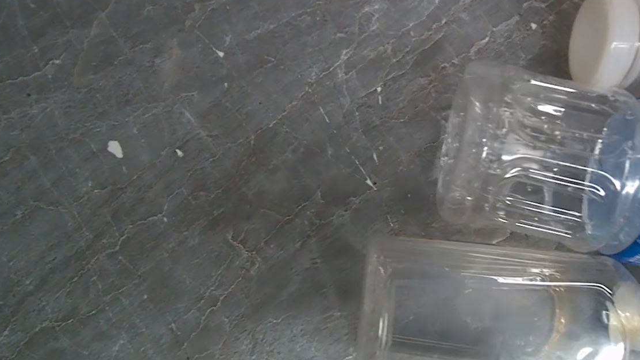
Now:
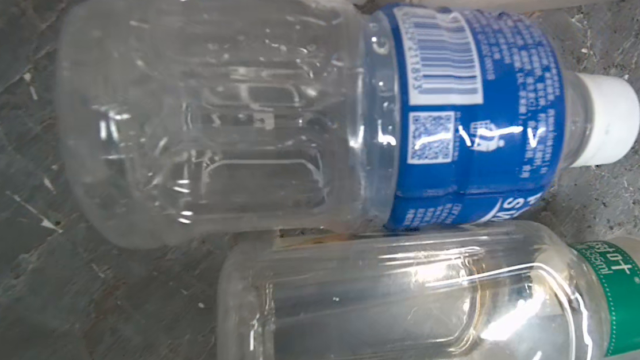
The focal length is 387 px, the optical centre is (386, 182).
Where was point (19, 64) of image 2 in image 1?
[376, 80]
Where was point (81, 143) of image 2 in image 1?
[474, 137]
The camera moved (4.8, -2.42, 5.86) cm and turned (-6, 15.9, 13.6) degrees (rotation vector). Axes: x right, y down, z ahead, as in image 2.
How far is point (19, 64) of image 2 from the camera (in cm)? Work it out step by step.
In image 1: (376, 80)
Lens distortion: small, but non-square pixels can throw off triangulation
Estimated depth ≈ 12.7 cm
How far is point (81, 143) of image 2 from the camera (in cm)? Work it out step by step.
In image 1: (474, 137)
Lens distortion: small
With the camera's turn undone = (474, 137) rotated by (6, -15.9, -13.6) degrees = (349, 90)
Disparity in x = 349 − 81 = 268 px
Pixels from centre = 349 − 386 = -37 px
Depth = (focal length × move right − pixels from centre × move ahead) / disparity = (387 × 4.8 − (-37) × 5.86) / 268 = (1857.6 − (-216.82)) / 268 = 2074.42 / 268 = 7.7 cm
